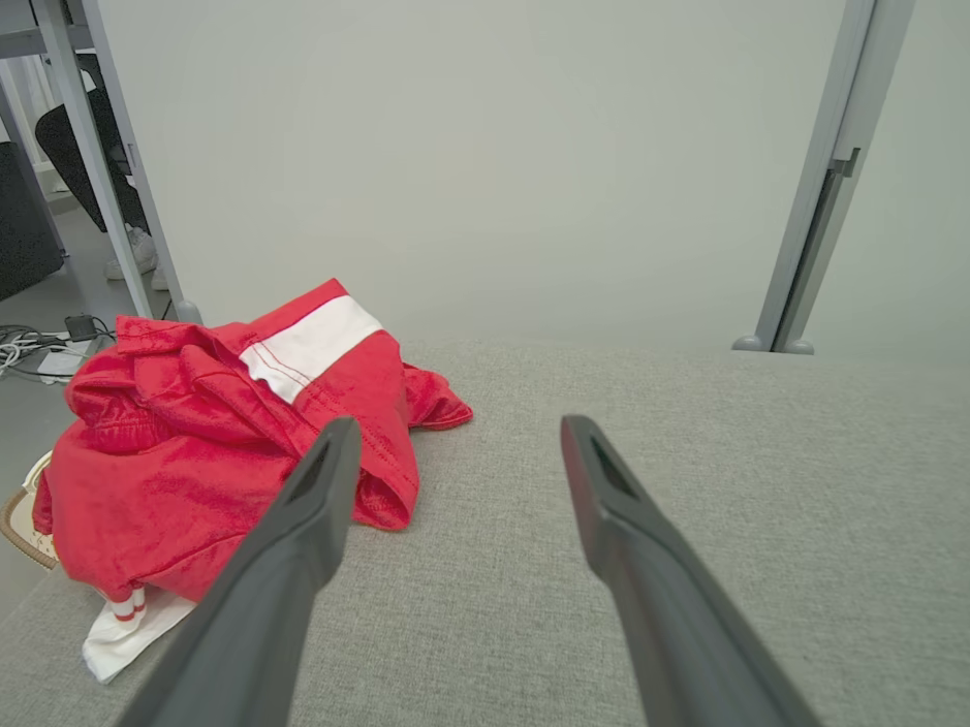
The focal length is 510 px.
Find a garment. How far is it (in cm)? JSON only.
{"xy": [205, 404], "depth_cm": 27.2}
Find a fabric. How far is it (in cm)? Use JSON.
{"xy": [898, 502], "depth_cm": 27.6}
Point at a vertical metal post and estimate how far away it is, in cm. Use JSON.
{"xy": [75, 104], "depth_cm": 92.6}
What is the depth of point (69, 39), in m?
0.90
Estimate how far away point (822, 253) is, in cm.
68.7
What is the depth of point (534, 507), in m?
0.29
